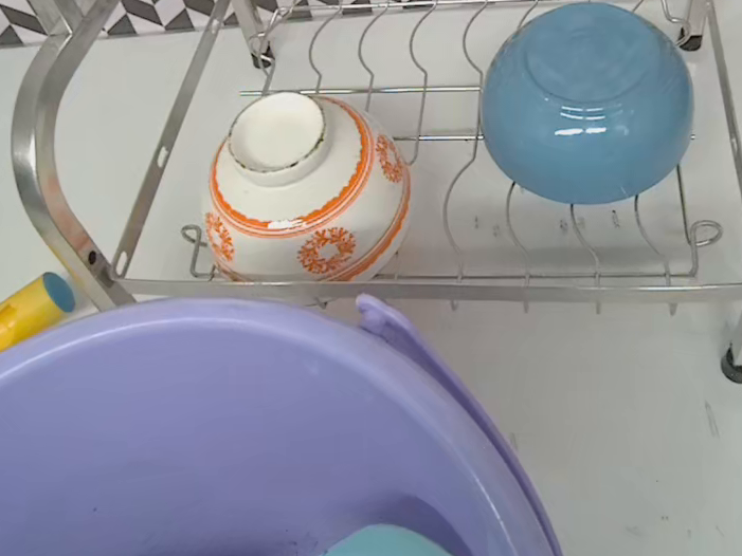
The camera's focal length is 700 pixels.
checking depth order, the bucket or the blue bowl nearer the camera?
the bucket

Teleop here, how wide is the blue bowl so I can set the jaws? (Unit: centimetres) Don't use digits.
ten centimetres

how far is it the blue bowl at (586, 85) to the bucket at (184, 441)
(Unit: centimetres) Don't use digits.
twenty-three centimetres

